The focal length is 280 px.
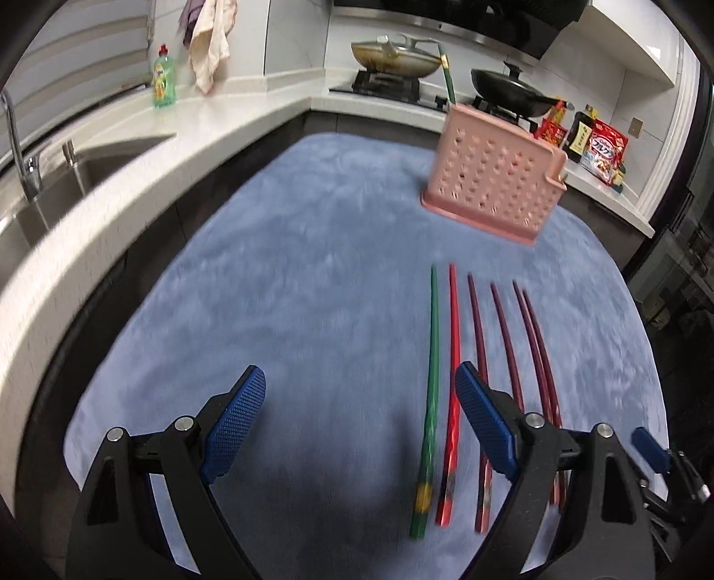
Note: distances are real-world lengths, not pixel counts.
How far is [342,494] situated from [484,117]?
0.37m

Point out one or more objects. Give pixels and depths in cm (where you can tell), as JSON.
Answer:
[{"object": "pink utensil basket", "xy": [493, 179], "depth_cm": 29.5}, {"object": "dark red chopsticks", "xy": [504, 326], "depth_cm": 23.1}, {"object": "bright red chopstick", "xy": [453, 393]}, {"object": "blue mat", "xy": [286, 277], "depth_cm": 23.5}, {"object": "green chopstick", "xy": [429, 393], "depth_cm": 18.2}]

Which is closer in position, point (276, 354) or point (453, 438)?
point (453, 438)

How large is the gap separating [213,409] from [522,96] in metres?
1.00

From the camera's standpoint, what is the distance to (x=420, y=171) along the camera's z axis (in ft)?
1.42

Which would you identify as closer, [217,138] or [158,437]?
[158,437]

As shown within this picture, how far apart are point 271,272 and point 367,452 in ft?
0.55

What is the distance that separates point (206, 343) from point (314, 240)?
14.6 cm

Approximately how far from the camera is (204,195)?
0.34 m

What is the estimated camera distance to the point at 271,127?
45.5 cm

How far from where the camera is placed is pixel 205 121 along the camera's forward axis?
1.260 ft

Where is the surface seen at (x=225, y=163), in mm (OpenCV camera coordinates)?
(-204, -195, 354)

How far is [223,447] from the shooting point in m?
0.07

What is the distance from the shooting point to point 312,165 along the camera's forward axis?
388 mm

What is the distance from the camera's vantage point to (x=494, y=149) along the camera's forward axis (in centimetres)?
26.3

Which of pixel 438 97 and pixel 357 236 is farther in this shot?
pixel 438 97

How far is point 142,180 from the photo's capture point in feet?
0.73

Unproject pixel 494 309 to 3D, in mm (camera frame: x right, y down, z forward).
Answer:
(134, 20, 247)
